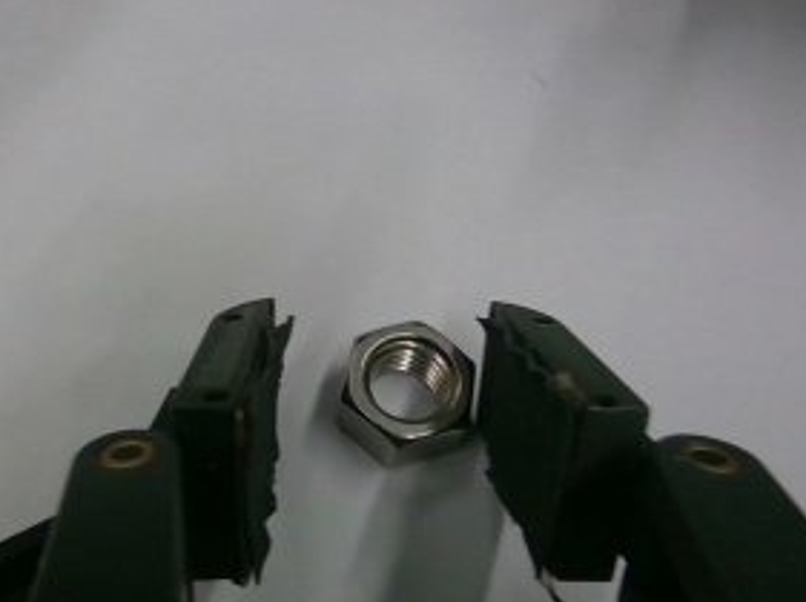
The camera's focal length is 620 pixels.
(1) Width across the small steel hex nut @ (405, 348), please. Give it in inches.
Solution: 0.8 inches
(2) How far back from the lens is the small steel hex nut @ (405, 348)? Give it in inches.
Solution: 4.2 inches
